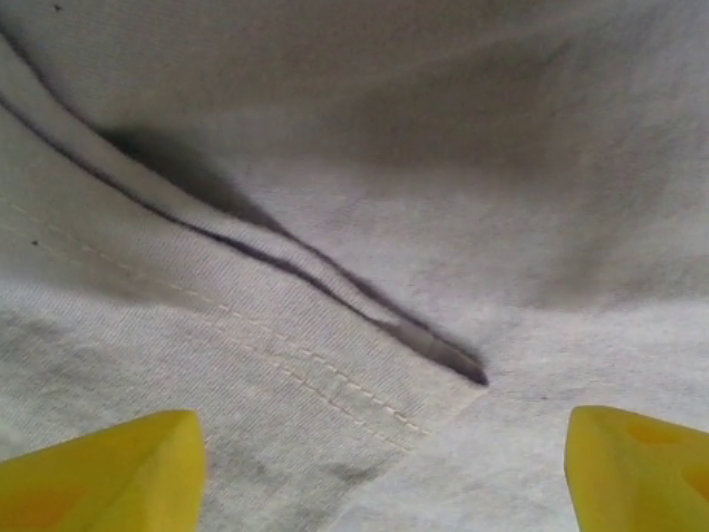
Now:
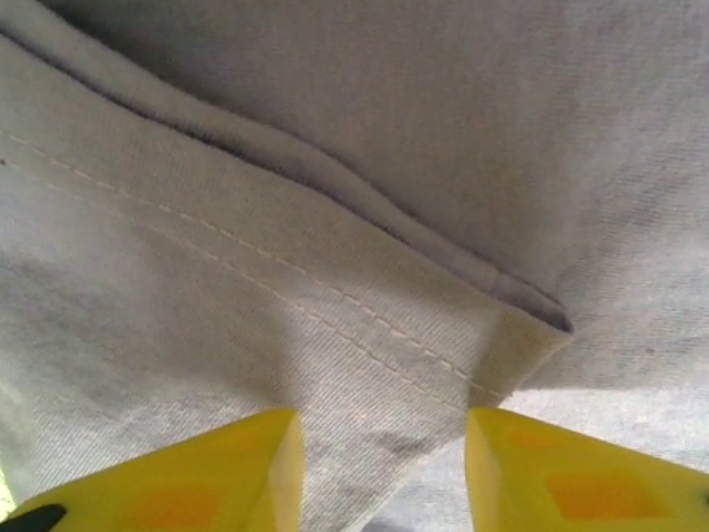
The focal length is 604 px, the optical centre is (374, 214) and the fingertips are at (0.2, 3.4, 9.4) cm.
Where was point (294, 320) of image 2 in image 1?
[269, 374]
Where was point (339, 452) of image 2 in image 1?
[298, 481]
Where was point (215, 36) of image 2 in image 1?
[241, 166]
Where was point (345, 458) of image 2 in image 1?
[302, 486]
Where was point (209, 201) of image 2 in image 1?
[210, 281]
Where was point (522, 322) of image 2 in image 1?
[449, 377]
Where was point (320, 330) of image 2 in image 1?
[290, 381]
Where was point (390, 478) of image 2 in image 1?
[339, 502]
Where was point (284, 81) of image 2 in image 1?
[290, 200]
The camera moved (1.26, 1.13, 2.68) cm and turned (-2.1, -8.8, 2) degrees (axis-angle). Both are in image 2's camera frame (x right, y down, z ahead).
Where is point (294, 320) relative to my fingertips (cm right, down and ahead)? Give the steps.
In image 1: (269, 374)
Lens distortion: small
Without the rotation = (269, 374) rotated by (2.1, 8.8, -2) degrees = (368, 350)
Parallax in x = 368 - 294 = 74 px
Pixels from centre = 368 - 374 = -6 px
Depth = (focal length · move right - pixels from centre · move ahead) / parallax = (604 · 1.26 - (-6) · 2.68) / 74 = (761.04 - (-16.08)) / 74 = 777.12 / 74 = 10.5 cm
Right of the camera = (x - centre x) · depth / focal length = (294 - 374) · 10.5 / 604 = -1.4 cm
Down from the camera = (y - centre y) · depth / focal length = (320 - 214) · 10.5 / 604 = 1.8 cm
From the fingertips = (right, down, depth) - fingertips = (-1.4, 1.8, 10.5) - (0.2, 3.4, 9.4) = (-1.6, -1.6, 1.1) cm
Would closing now pinch that exact spot? no
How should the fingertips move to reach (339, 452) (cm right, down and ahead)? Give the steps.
In image 1: (298, 481)
Lens distortion: small
Without the rotation = (298, 481) rotated by (2.1, 8.8, -2) degrees = (400, 454)
Parallax in x = 400 - 339 = 61 px
Pixels from centre = 400 - 374 = 26 px
Depth = (focal length · move right - pixels from centre · move ahead) / parallax = (604 · 1.26 - 26 · 2.68) / 61 = (761.04 - 69.68) / 61 = 691.36 / 61 = 11.3 cm
Right of the camera = (x - centre x) · depth / focal length = (339 - 374) · 11.3 / 604 = -0.7 cm
Down from the camera = (y - centre y) · depth / focal length = (452 - 214) · 11.3 / 604 = 4.5 cm
From the fingertips = (right, down, depth) - fingertips = (-0.7, 4.5, 11.3) - (0.2, 3.4, 9.4) = (-0.9, 1.1, 1.9) cm
Would closing now pinch that exact spot? maybe
